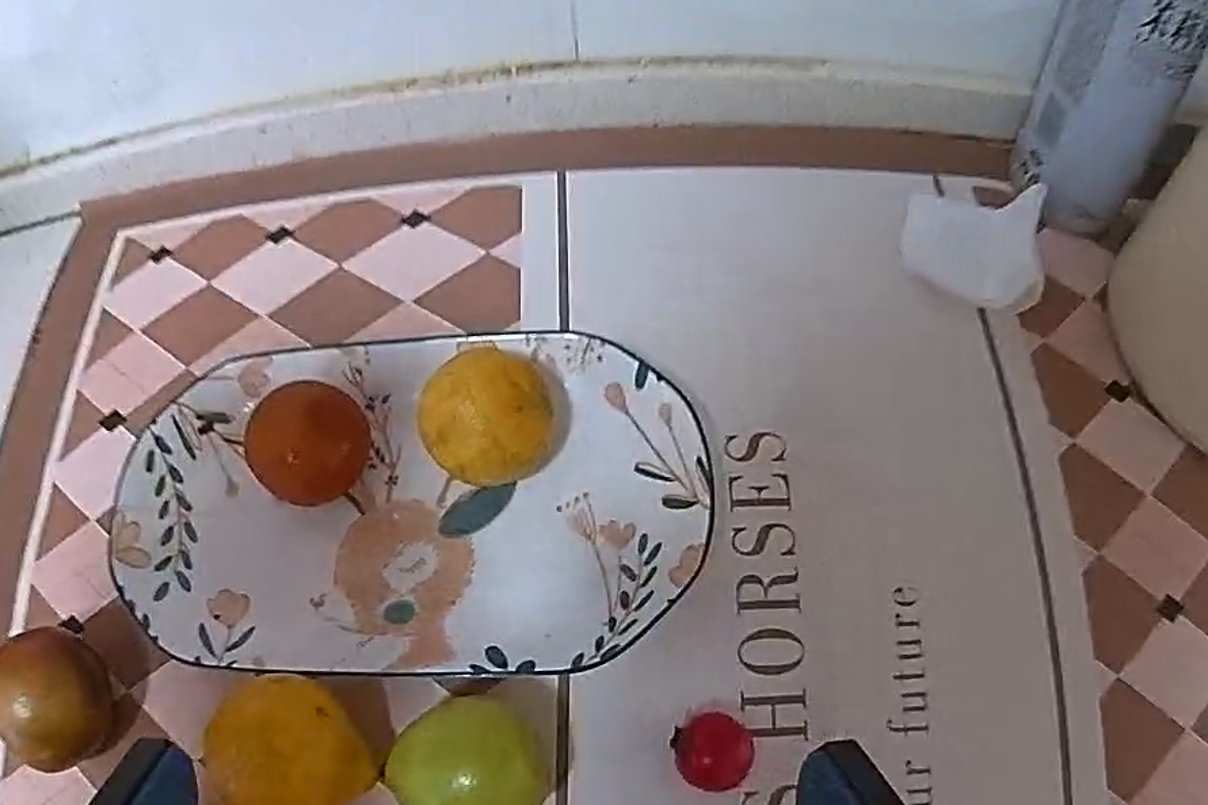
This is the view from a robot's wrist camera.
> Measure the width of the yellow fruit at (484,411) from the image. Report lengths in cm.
Roughly 5.5 centimetres.
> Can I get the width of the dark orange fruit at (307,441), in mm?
Roughly 56 millimetres.
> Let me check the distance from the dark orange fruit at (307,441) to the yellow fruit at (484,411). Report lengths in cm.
Roughly 7.5 centimetres.
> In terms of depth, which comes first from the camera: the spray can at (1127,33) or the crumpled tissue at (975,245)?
The spray can.
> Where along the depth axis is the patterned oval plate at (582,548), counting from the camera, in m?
Roughly 0.359 metres.
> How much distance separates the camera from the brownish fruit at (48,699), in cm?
Roughly 32.1 centimetres.
